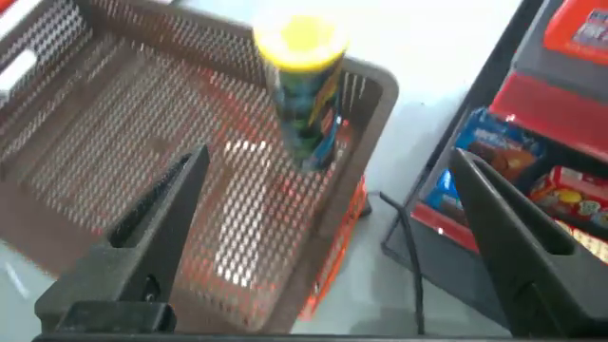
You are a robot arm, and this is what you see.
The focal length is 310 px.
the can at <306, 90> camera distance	0.235 m.
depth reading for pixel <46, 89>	0.502 m.
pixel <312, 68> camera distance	0.208 m.
